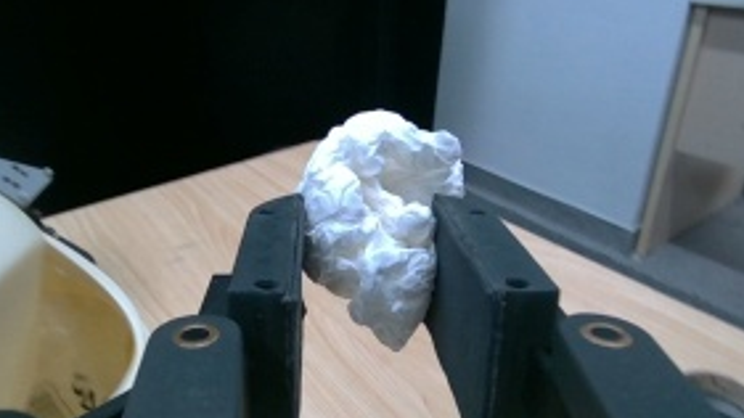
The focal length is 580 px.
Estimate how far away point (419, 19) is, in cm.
156.4
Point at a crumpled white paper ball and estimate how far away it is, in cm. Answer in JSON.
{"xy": [377, 215], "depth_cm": 9.9}
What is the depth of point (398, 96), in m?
1.620
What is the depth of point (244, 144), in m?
1.367
